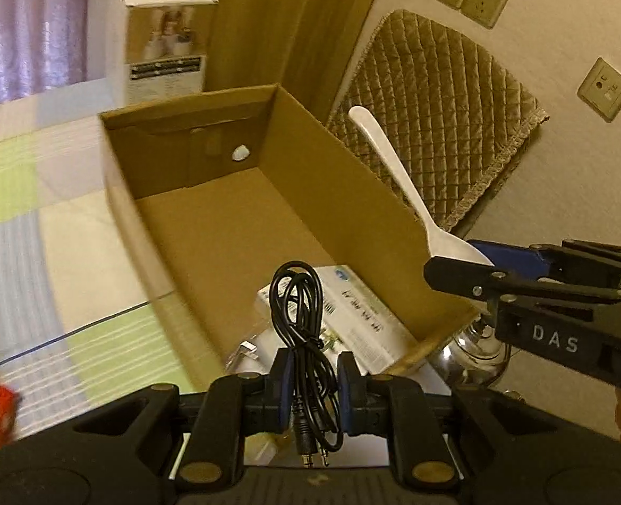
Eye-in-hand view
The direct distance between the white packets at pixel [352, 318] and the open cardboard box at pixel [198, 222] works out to 202 mm.
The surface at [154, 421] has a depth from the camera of 75 mm.
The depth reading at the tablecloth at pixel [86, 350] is 300 mm.
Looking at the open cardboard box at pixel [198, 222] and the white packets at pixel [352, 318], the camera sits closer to the white packets.
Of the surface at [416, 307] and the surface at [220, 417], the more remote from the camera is the surface at [416, 307].
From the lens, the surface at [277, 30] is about 742 mm away.
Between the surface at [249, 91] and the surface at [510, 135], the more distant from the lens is the surface at [510, 135].
